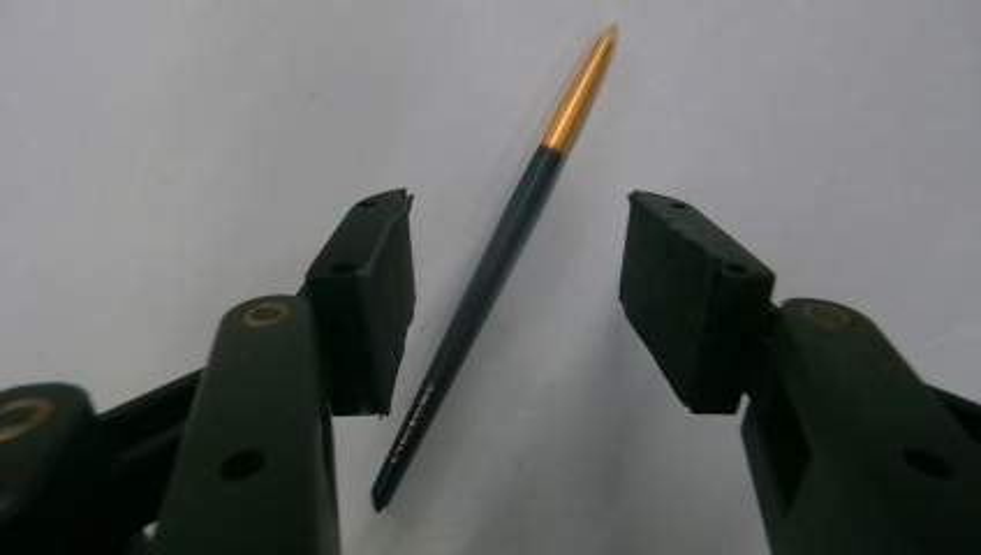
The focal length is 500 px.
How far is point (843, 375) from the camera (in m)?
0.064
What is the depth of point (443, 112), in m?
0.145
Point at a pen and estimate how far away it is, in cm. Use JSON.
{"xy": [498, 260], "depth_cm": 13.8}
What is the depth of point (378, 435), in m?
0.140
